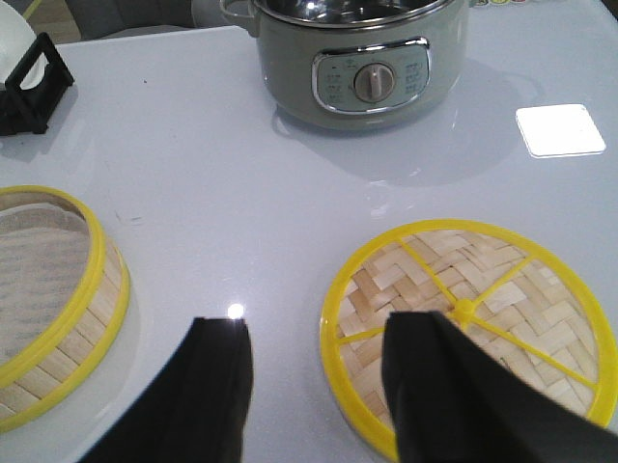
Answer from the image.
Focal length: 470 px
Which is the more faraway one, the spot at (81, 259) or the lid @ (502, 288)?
The spot at (81, 259) is the farther one.
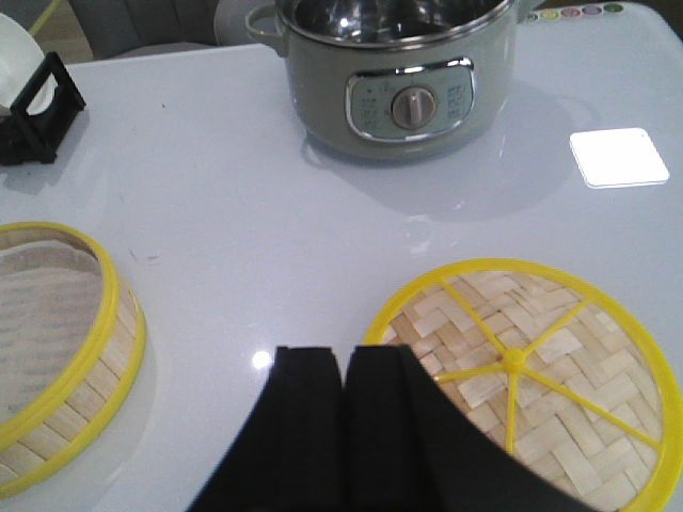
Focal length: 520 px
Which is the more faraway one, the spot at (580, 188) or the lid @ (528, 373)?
The spot at (580, 188) is the farther one.
